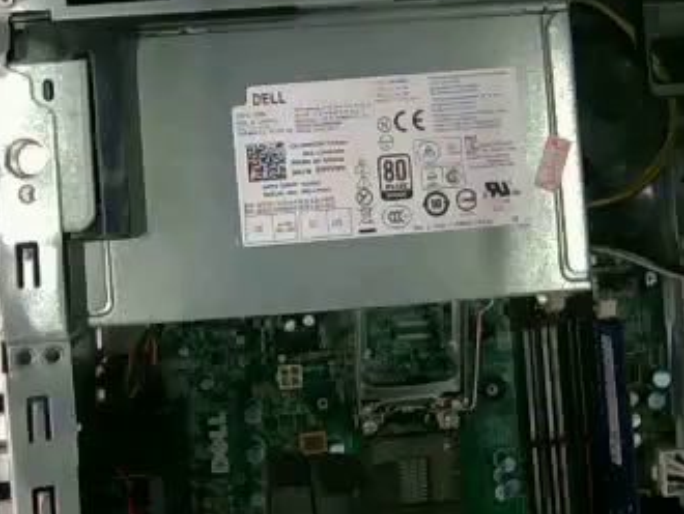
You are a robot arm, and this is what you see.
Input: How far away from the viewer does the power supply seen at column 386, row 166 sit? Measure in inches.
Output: 8.7 in.
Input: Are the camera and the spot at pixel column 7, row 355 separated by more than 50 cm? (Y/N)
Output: N.
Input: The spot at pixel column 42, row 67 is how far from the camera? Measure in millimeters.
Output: 196 mm.
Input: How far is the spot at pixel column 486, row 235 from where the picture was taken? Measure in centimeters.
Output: 22.6 cm.
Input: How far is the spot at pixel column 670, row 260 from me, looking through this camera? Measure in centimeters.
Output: 38.1 cm.
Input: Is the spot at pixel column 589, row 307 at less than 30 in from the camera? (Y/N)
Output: Y.
